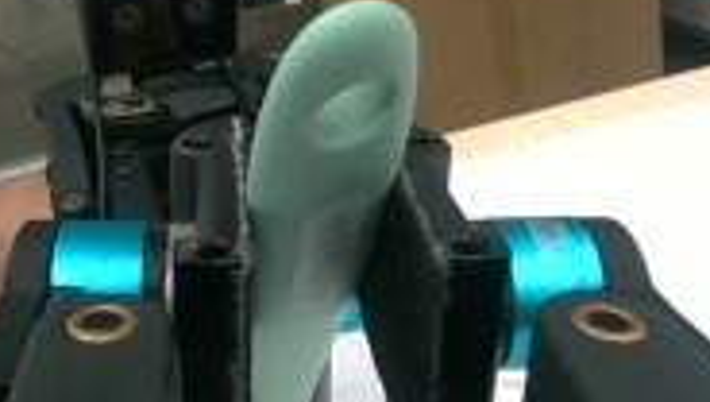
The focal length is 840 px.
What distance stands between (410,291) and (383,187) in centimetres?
1.3

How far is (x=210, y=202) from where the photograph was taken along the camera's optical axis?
0.283 ft

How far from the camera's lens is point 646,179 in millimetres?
523

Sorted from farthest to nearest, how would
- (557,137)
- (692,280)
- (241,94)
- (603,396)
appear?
1. (557,137)
2. (692,280)
3. (241,94)
4. (603,396)

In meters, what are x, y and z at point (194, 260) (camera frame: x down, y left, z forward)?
(0.006, 0.015, 0.078)

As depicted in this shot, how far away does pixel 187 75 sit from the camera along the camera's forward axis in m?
0.227

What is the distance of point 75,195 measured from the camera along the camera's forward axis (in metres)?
0.196

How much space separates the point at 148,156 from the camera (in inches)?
8.57

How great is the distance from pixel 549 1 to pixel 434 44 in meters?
0.272

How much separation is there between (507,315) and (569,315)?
10mm

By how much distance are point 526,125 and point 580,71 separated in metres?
1.446

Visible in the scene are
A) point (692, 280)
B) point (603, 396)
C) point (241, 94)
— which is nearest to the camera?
point (603, 396)

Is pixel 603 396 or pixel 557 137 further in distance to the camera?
pixel 557 137

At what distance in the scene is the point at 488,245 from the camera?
81 mm

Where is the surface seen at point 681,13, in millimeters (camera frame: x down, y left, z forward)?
(-502, -852, 2372)

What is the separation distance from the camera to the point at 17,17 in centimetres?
237.3

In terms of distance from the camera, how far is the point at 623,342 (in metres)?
0.071

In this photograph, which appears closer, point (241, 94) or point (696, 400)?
point (696, 400)

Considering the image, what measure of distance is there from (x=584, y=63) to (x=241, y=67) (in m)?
1.890

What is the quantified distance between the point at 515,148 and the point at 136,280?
20.81 inches

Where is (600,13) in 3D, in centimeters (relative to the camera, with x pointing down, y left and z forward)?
(-42.7, -54.4, 199.3)

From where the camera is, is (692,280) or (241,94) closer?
(241,94)

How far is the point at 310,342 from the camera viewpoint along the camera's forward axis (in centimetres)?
11.3
